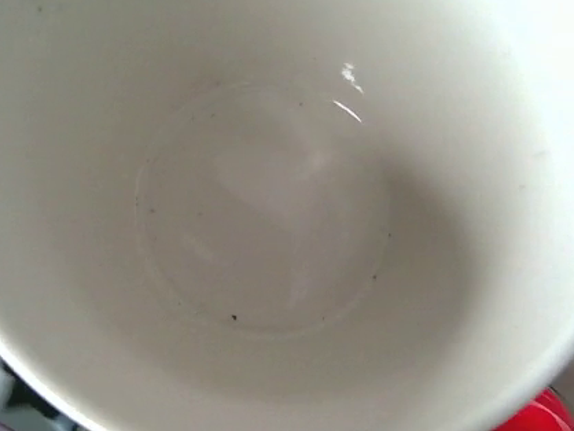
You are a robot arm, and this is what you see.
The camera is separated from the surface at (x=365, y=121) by 0.128 metres.
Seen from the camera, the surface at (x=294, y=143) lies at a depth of 0.134 metres.
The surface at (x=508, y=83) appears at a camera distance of 0.084 metres.
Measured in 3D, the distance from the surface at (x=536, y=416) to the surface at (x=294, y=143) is 0.252 metres.
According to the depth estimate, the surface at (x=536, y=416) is 0.298 metres from the camera.
